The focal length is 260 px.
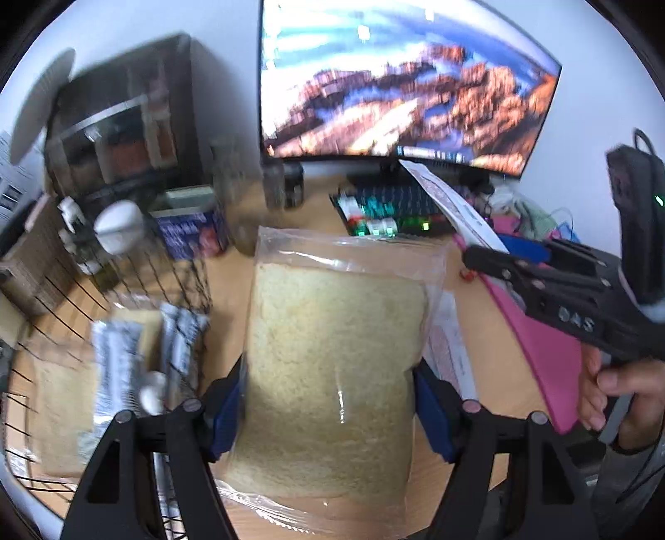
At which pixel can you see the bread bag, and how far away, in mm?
(333, 374), 95 mm

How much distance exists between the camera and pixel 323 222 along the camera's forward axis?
0.400 m

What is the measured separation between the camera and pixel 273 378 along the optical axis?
0.094m

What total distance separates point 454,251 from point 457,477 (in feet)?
1.314

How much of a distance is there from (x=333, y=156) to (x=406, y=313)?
29.9cm

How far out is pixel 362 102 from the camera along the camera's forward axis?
0.272m

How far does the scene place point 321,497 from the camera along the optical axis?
0.266 ft

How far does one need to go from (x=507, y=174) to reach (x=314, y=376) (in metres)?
0.573

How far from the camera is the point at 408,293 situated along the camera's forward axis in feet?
0.355

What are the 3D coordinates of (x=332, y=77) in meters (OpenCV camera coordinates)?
(0.004, -0.251, 0.236)

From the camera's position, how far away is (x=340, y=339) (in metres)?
0.098

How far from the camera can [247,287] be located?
30.7 cm

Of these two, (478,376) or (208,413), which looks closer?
(208,413)

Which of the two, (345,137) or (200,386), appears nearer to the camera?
(200,386)

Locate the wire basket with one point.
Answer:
(175, 283)

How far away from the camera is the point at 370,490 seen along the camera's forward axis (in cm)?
8.2

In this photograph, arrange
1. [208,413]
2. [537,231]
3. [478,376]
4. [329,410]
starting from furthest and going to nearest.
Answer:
[537,231] > [478,376] > [329,410] > [208,413]

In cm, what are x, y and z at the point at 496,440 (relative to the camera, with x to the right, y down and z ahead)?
(4.9, 4.6, 5.1)

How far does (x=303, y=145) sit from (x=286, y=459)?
1.118ft
